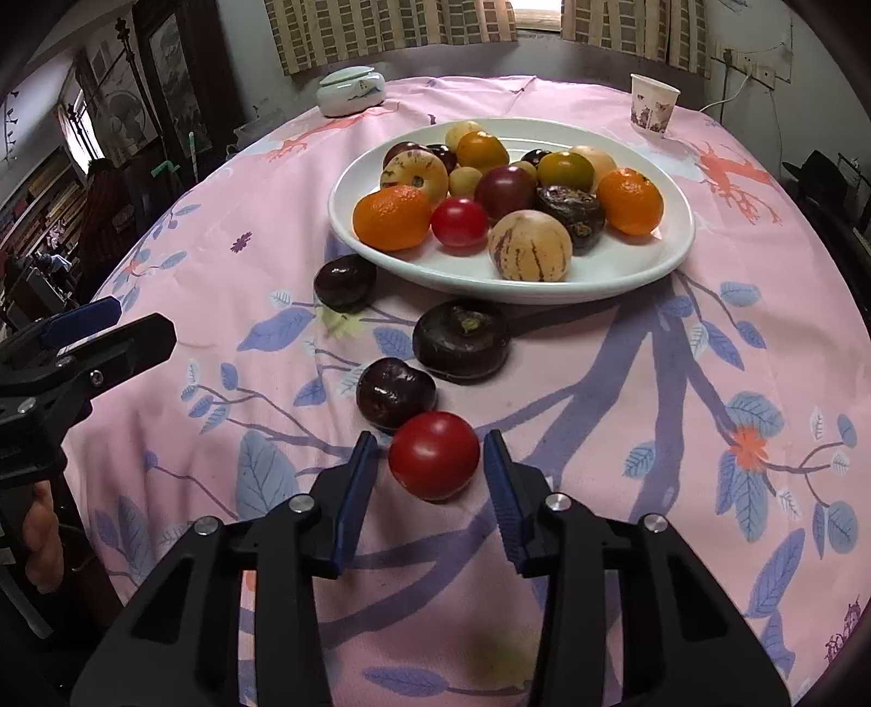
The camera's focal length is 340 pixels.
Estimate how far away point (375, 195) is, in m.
0.17
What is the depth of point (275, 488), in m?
0.13
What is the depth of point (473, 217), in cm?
17.4
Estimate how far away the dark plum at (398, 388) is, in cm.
14.1
